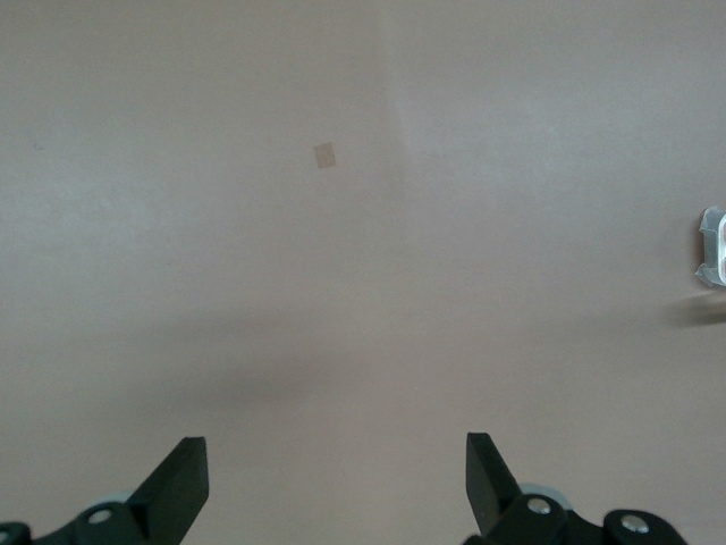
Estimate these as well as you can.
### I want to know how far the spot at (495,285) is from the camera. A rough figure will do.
57 centimeters

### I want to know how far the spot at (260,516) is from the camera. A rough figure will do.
61 centimeters

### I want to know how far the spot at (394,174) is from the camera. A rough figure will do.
56 centimeters

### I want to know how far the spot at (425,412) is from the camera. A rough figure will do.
59 centimeters

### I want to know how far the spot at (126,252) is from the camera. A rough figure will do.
57 centimeters

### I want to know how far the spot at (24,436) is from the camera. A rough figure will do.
60 centimeters

